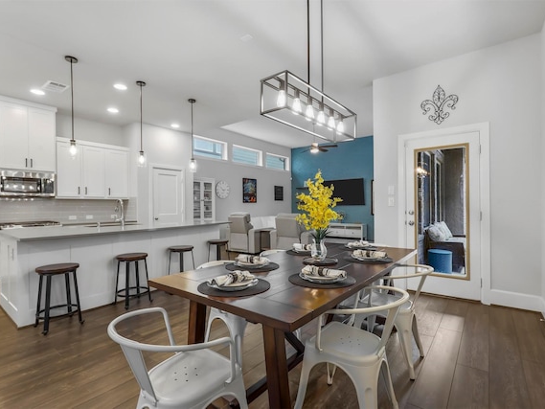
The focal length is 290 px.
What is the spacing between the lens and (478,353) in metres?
2.26

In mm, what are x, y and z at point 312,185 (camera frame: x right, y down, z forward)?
(289, -138, 2058)

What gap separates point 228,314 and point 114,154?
212 inches

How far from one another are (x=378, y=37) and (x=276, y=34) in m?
1.12

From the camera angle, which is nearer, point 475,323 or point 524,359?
point 524,359

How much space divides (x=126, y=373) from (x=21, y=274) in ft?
5.83

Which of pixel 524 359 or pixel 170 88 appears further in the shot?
pixel 170 88

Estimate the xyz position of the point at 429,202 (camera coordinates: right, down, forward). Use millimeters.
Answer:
(2059, -25, 3752)

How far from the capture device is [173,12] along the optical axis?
106 inches

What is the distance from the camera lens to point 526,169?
10.4 ft

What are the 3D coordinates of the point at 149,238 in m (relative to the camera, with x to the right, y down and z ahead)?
(-1.71, 0.47, 4.00)

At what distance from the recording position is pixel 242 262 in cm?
212

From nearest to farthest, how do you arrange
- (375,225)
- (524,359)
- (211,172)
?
1. (524,359)
2. (375,225)
3. (211,172)

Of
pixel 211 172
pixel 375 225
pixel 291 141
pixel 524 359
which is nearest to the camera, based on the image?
pixel 524 359

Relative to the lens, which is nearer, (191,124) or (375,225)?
(375,225)

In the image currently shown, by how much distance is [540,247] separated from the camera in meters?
3.07

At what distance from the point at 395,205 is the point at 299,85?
2234mm

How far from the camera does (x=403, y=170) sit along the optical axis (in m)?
3.86

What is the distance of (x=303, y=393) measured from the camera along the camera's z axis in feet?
5.09

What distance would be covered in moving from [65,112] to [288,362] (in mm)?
5918

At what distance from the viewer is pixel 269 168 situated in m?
9.47

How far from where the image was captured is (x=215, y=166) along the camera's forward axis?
7.76 m

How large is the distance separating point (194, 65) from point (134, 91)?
53.6 inches
